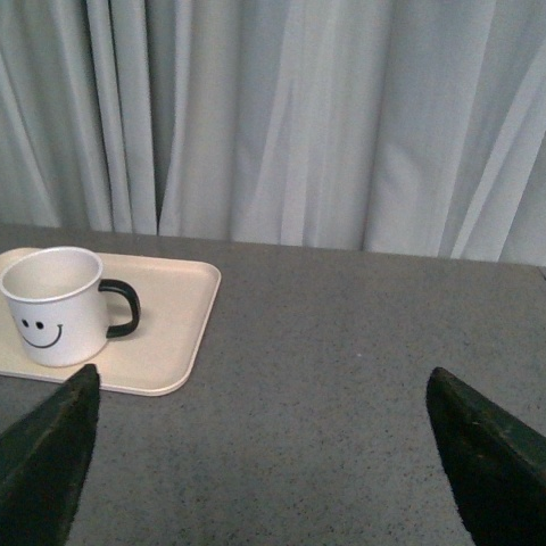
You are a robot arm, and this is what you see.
Q: From the wrist camera view, is the mug at column 52, row 287 on the gripper's left side?
(A) Yes
(B) No
A: (A) Yes
Q: How far does the TCP still need to travel forward to reach the level of the mug at column 52, row 287?
(A) 4.1 in
(B) 13.1 in
(C) 7.3 in
A: (B) 13.1 in
